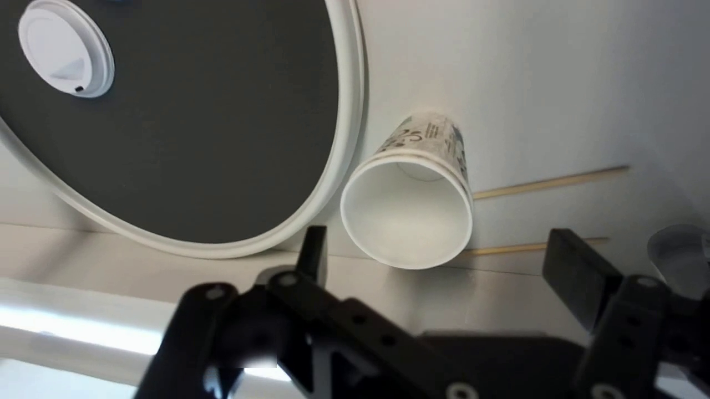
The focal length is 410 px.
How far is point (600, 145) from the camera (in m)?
0.33
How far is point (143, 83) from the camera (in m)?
0.39
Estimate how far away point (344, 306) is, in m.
0.10
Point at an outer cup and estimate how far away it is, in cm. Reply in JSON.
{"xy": [405, 200], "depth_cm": 31.1}
